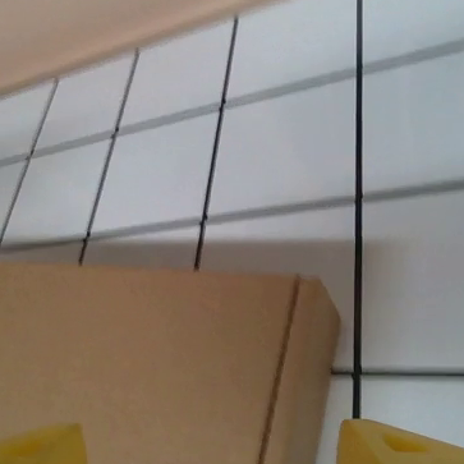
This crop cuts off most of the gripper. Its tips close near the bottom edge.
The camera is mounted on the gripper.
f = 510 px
Looking through the camera, the cardboard at column 191, row 375 is about 22.6 cm away.
For the fingers to line up with the cardboard at column 191, row 375, the hand should shift 0.7 cm to the left.
